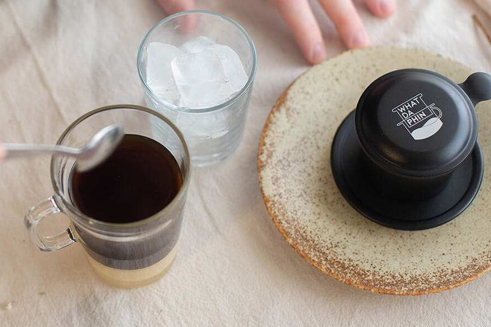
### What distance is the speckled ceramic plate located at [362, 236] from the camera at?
roughly 617 millimeters

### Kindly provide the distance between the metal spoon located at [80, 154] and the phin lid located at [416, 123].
roughly 205 millimeters

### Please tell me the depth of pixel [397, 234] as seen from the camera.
roughly 618 millimeters

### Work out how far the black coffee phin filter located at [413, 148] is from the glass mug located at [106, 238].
roughly 193 millimeters

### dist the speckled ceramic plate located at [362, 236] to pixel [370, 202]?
roughly 25 millimeters

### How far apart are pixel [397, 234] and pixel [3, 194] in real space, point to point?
roughly 272 millimeters

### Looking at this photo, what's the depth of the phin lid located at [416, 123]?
roughly 585 millimeters

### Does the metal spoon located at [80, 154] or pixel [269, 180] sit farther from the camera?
pixel [269, 180]

